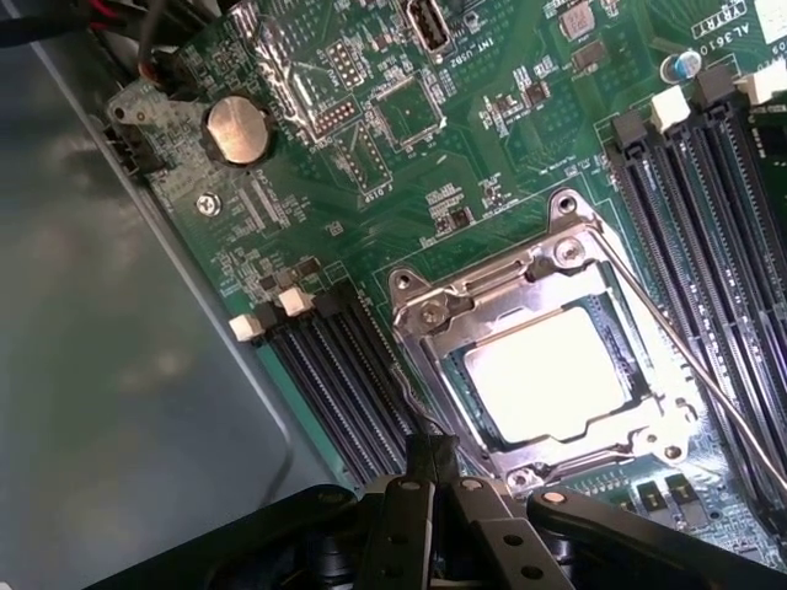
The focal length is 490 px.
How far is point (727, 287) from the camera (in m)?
0.143
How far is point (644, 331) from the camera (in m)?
0.152
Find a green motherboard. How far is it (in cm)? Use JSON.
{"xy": [370, 198], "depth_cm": 15.5}
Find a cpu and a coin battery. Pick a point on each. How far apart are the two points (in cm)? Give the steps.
Cpu: at (560, 376), depth ≈ 15.6 cm
Coin battery: at (236, 129), depth ≈ 14.9 cm
Offset across the image ≈ 12.8 cm
Depth offset = 15.6 - 14.9 = 0.7 cm
Straight-line distance = √(offset across the image² + depth offset²) = √(12.8² + 0.7²) = 12.8 cm
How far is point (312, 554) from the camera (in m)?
0.095
